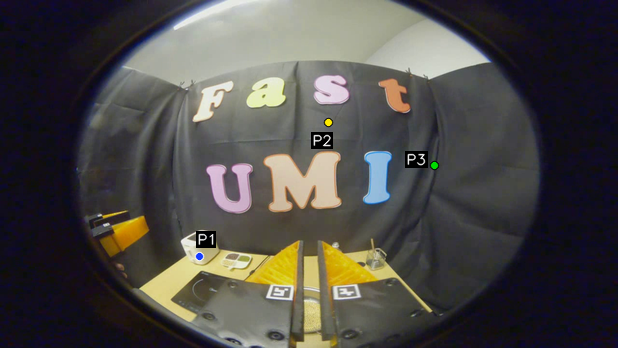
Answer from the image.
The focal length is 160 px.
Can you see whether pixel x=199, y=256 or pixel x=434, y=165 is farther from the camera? Pixel x=434, y=165
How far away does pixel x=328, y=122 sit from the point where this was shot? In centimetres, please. 80 cm
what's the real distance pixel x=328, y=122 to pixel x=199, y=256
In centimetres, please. 108 cm
